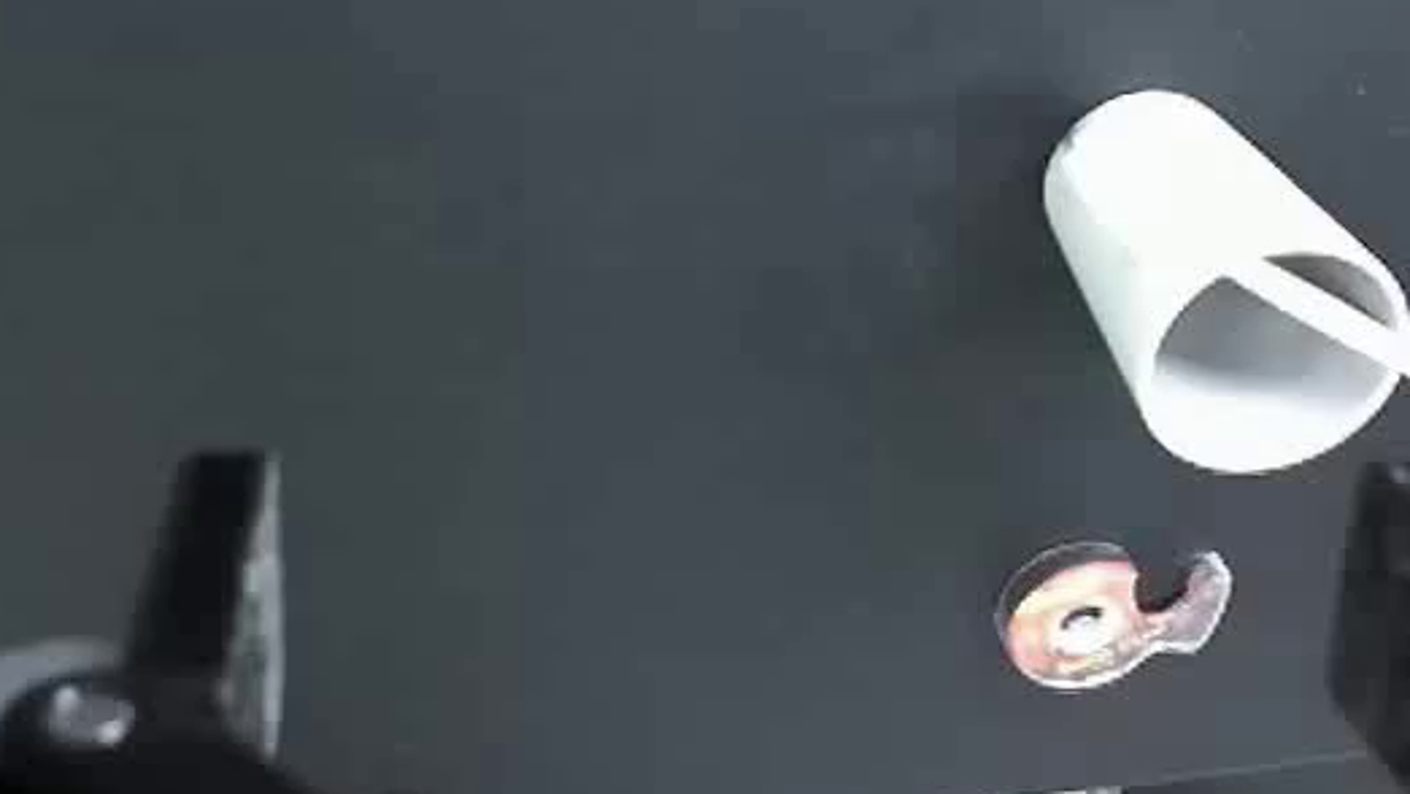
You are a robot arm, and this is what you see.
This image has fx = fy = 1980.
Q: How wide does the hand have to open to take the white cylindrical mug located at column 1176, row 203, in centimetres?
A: 7.8 centimetres
